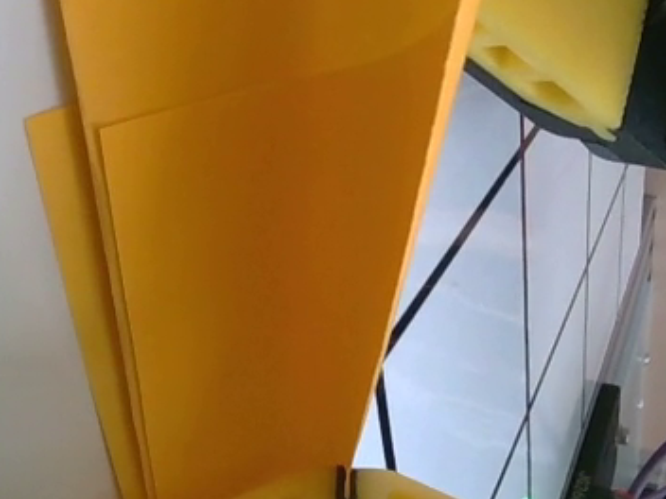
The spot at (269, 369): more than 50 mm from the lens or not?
Yes.

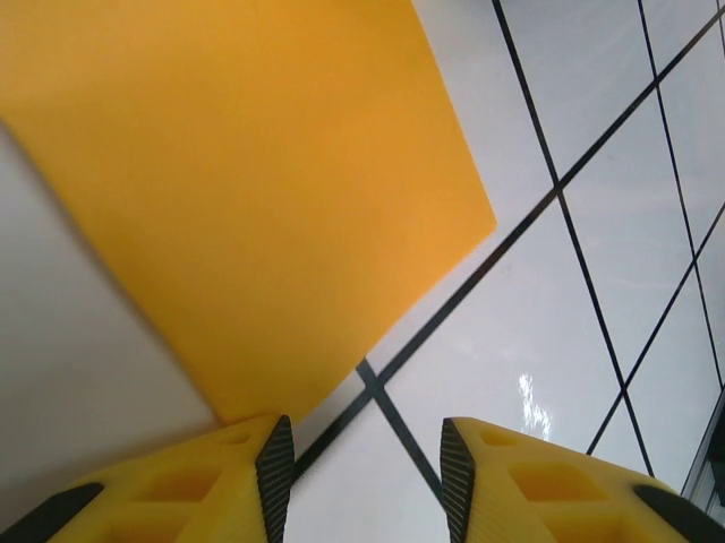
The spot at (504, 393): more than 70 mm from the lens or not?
Yes.

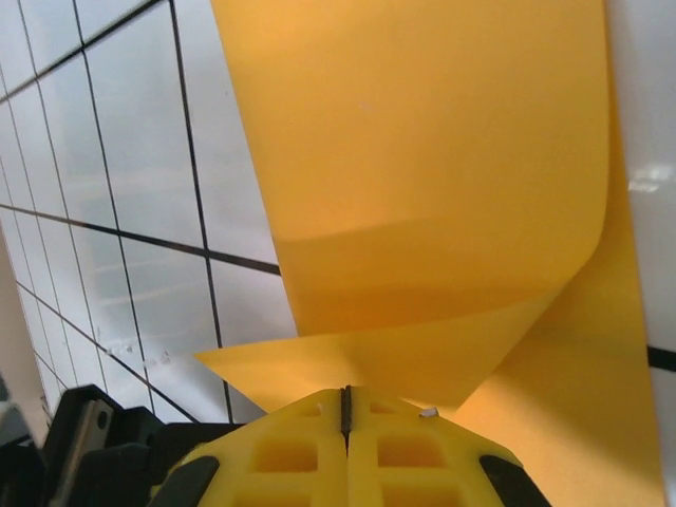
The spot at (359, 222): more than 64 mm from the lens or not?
Yes.

